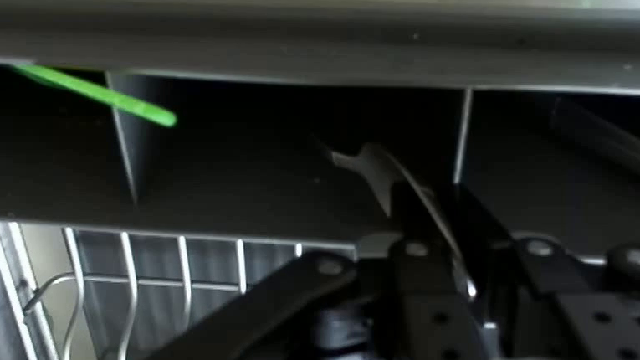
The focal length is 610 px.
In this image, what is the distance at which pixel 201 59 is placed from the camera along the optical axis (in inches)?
5.82

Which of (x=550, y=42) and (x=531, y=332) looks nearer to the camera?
(x=531, y=332)

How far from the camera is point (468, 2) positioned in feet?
0.55

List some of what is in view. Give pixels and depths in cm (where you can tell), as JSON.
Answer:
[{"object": "green knife", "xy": [90, 91]}, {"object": "metal spoon", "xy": [376, 165], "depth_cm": 17.9}, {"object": "dark three-part utensil holder", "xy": [286, 64], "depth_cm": 14.4}]

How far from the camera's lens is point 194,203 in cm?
18.2

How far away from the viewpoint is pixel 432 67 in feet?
0.47

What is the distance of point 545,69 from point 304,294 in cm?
8.0

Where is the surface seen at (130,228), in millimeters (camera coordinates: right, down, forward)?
(-54, 14, 175)

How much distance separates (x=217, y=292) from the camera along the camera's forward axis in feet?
1.10

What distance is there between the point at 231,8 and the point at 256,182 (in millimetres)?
53

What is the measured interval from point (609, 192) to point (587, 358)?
10.4cm

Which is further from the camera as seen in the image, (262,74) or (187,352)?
(262,74)

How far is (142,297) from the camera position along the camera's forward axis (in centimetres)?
34.6

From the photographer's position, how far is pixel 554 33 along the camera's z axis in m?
0.16

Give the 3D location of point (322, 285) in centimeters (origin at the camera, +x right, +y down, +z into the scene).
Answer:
(0.0, 1.9, 11.4)

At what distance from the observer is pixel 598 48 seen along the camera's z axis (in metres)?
0.16

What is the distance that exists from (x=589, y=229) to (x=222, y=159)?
111mm

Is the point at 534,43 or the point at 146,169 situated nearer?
the point at 534,43
